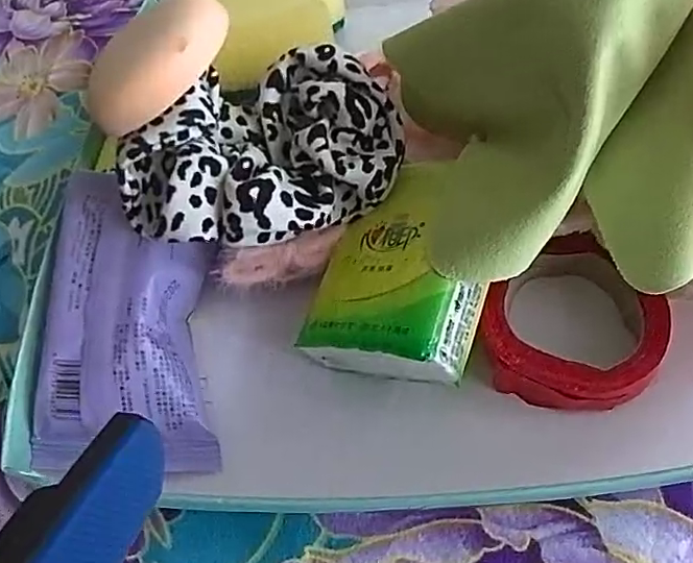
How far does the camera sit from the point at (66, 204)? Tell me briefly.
Approximately 20.9 centimetres.
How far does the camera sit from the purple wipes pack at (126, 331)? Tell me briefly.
Approximately 18.3 centimetres.
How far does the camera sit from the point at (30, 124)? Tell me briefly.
Approximately 29.7 centimetres.
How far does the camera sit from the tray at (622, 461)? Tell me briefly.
Approximately 16.3 centimetres.
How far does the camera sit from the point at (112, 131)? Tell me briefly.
Approximately 17.2 centimetres.
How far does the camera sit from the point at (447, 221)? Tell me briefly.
Approximately 16.8 centimetres.
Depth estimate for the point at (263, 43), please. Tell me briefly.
20.0 centimetres or so.
